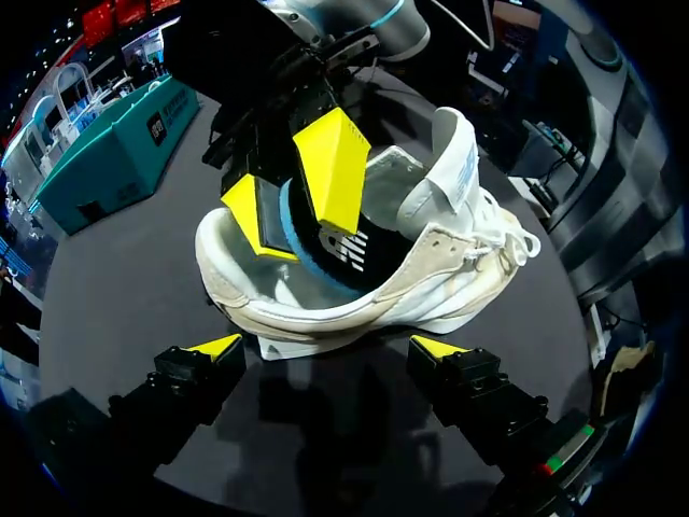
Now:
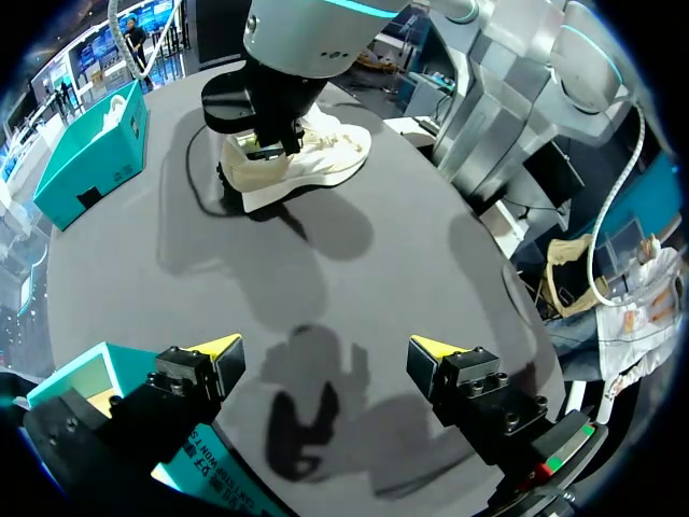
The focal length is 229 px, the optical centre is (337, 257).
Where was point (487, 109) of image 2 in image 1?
[627, 199]
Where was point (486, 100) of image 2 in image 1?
[627, 186]
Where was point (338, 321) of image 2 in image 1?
out of view
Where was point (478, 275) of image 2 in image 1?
out of view
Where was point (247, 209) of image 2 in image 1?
[267, 356]
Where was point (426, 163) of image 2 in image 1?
[566, 281]
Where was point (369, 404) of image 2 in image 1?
out of view
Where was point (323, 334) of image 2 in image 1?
out of view
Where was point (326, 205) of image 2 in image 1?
hidden
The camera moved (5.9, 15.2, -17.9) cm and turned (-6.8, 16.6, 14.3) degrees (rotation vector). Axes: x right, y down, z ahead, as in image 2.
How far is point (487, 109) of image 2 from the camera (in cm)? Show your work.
In image 1: (627, 199)
Lens distortion: too large to triangulate
Depth by eye ≈ 46.2 cm
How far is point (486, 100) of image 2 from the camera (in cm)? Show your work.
In image 1: (627, 186)
Lens distortion: too large to triangulate
Depth by eye ≈ 44.6 cm
